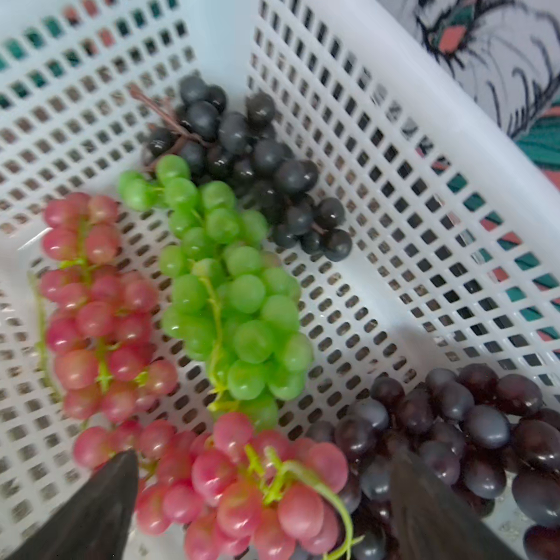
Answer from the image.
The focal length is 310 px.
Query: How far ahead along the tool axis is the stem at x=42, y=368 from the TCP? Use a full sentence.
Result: The fingertips would come level with the stem at x=42, y=368 after a forward move of 7.8 cm.
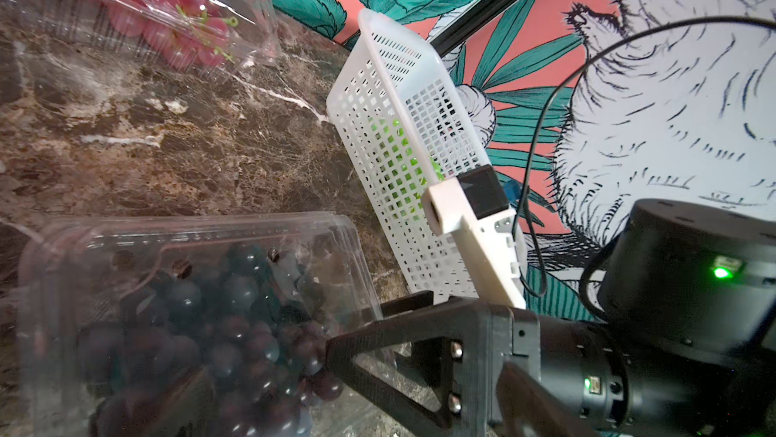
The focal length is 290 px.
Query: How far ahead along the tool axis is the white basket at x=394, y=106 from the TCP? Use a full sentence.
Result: The fingertips would come level with the white basket at x=394, y=106 after a forward move of 24.5 cm.
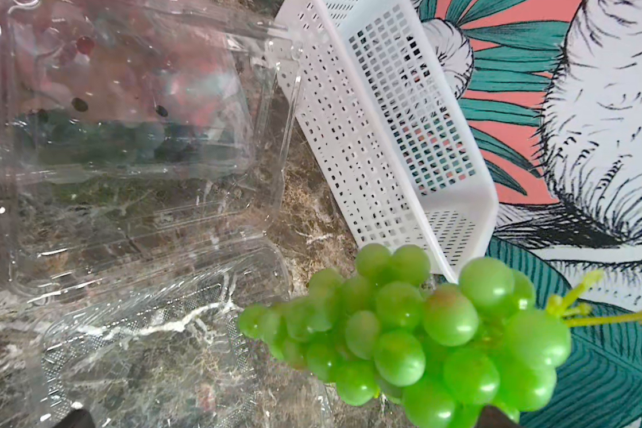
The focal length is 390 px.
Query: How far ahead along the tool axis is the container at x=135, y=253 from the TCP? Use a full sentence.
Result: The fingertips would come level with the container at x=135, y=253 after a forward move of 16.2 cm.
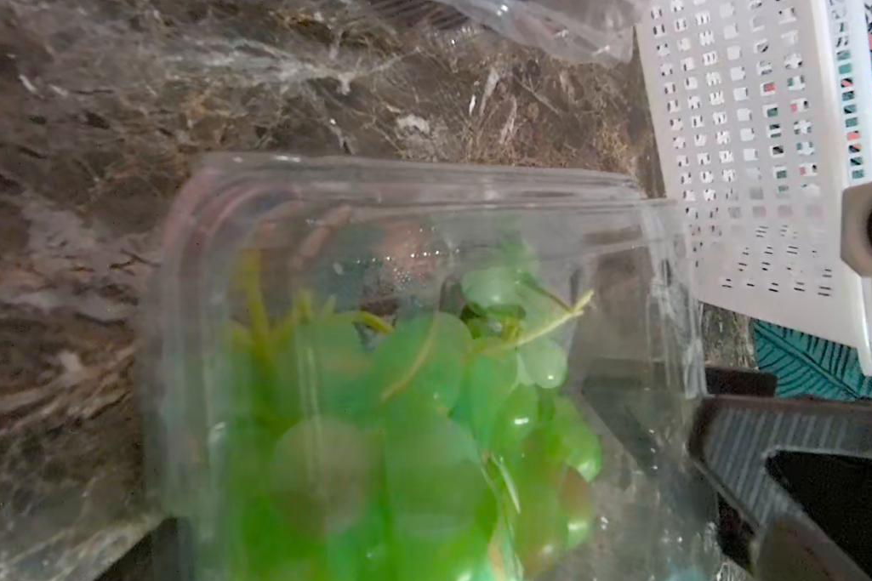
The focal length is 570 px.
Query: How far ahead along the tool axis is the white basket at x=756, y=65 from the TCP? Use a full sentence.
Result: The fingertips would come level with the white basket at x=756, y=65 after a forward move of 23.5 cm.
